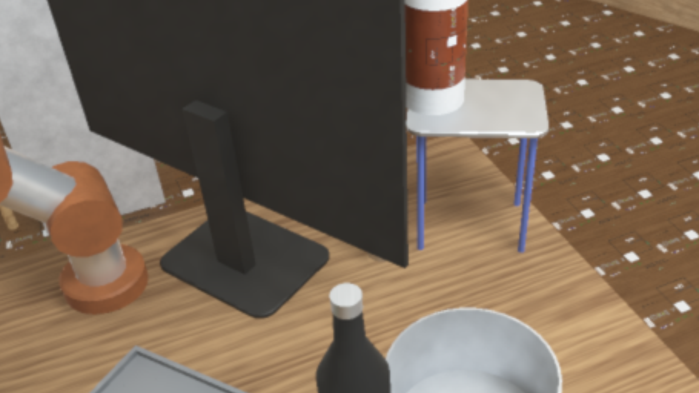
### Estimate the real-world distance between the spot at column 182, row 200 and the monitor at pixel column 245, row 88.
Around 142.4 centimetres.

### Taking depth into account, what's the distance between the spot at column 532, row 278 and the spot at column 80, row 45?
approx 72.8 centimetres

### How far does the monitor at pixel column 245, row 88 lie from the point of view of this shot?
It's roughly 98.2 centimetres from the lens.

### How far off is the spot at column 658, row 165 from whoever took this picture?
Approximately 235.4 centimetres.

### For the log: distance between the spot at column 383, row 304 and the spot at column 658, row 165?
That's roughly 153.0 centimetres.

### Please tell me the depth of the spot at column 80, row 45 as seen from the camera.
Somewhere near 115.1 centimetres.

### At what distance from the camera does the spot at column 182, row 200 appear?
Its depth is about 235.3 centimetres.

